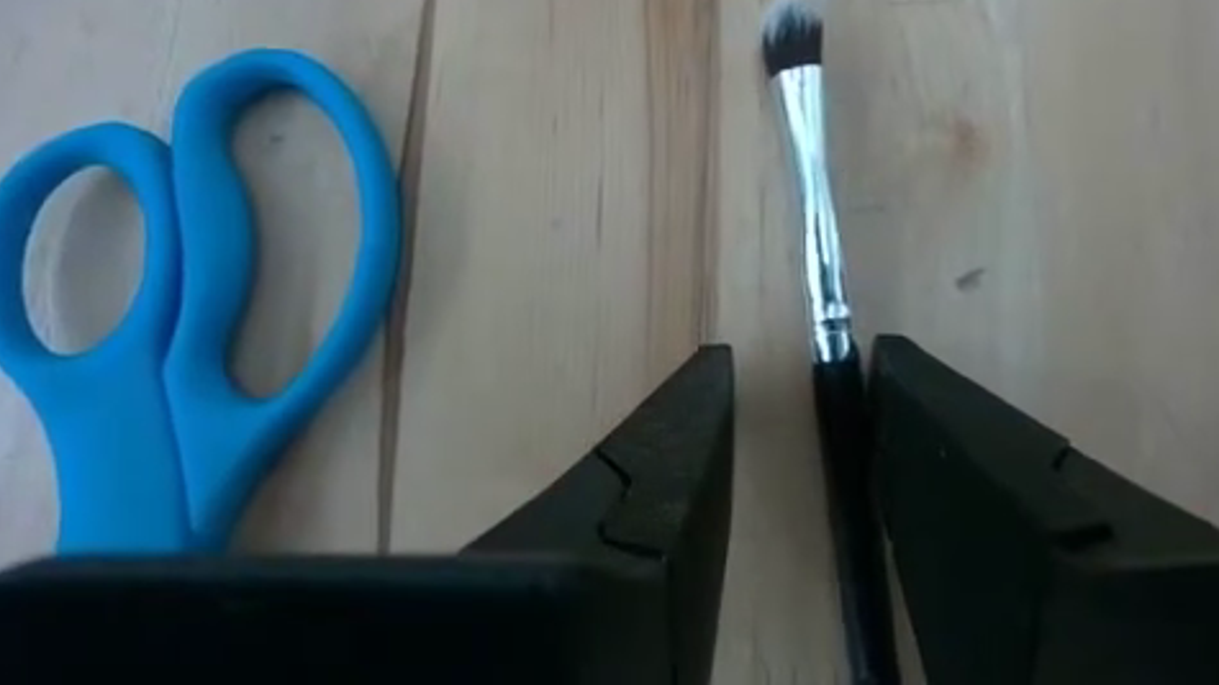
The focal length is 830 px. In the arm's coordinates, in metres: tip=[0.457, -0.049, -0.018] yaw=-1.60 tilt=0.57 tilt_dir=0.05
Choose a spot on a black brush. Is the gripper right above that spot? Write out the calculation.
Black brush: pixel (801, 170)
Spot straight below the gripper: (802, 375)
Error right in the image ≈ 0.001 m
Error up in the image ≈ 0.027 m
Image right, in the arm's axes = (cos(yaw), sin(yaw)) = (cos(-1.60), sin(-1.60)) = (-0.029, -1.000)
Image up, in the arm's axes = (-sin(yaw), cos(yaw)) = (1.000, -0.029)
Move = error right × image right + error up × image up = 0.001 × (-0.029, -1.000) + 0.027 × (1.000, -0.029) = (0.027, -0.002) m
Goal = tip + move = (0.457, -0.049) + (0.027, -0.002) = (0.484, -0.051) m
Distance to move = √(0.027² + (-0.002)²) = 0.027 m
Lined up (within 0.02 m)? 0.027 ≥ 0.02, so no
